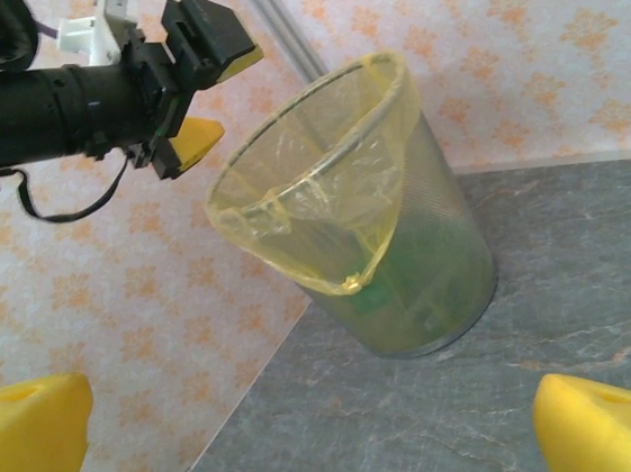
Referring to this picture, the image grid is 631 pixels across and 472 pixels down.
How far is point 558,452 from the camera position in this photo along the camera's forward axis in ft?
0.284

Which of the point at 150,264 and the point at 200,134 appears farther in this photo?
the point at 150,264

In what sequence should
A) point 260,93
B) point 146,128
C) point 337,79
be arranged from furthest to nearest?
point 260,93, point 337,79, point 146,128

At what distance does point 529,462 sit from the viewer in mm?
379

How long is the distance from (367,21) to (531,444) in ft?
1.981

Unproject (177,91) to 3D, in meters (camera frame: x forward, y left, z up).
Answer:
(0.294, 0.093, 0.097)

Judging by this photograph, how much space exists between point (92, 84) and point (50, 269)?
387 mm

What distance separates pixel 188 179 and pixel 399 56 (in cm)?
38.9

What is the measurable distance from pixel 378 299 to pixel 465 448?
0.162 meters

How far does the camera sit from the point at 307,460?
0.518 metres

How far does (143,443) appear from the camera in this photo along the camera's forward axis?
658 mm

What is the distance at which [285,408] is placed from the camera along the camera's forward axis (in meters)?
0.602

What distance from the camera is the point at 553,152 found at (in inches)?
25.77

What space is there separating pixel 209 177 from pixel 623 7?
1.893ft

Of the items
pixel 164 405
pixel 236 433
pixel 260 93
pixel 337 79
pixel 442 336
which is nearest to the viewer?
pixel 442 336

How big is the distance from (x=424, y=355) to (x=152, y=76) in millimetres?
416

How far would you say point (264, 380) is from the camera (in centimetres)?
67.0

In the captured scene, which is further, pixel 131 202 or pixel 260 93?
pixel 260 93

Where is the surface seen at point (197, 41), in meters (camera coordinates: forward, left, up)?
(0.291, 0.079, 0.131)

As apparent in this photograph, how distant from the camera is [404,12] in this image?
629 mm

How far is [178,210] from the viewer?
2.222ft

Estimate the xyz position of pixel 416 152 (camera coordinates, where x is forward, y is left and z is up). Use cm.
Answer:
(42.0, -9.7, 8.0)
